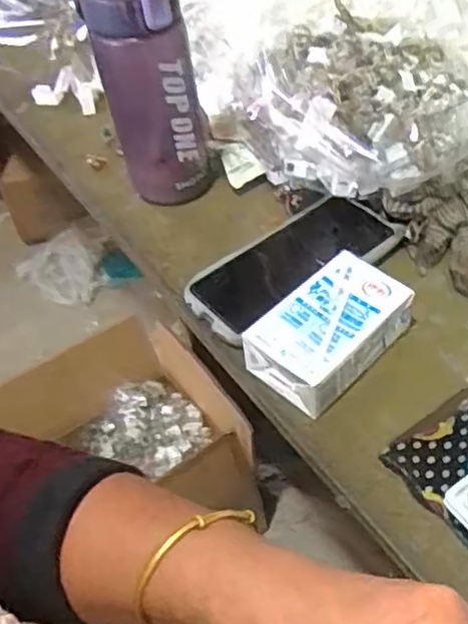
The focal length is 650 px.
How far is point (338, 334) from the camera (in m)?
0.435
